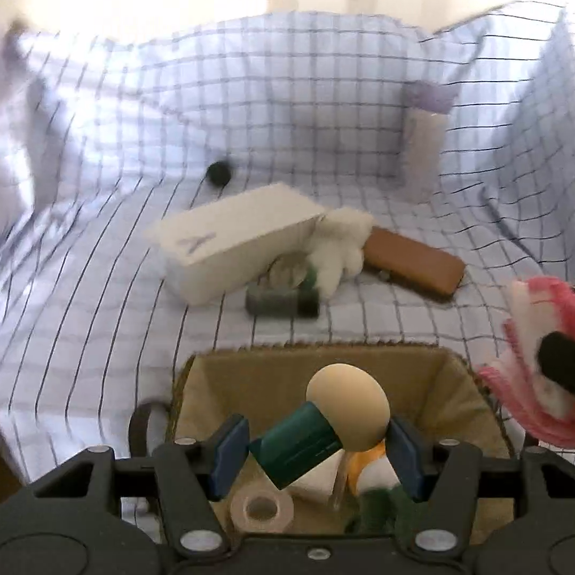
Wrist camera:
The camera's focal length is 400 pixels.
A grasp on the white plush requires a jaw opening of about 62 millimetres.
Of the box and the mushroom toy, the one sitting further away is the box.
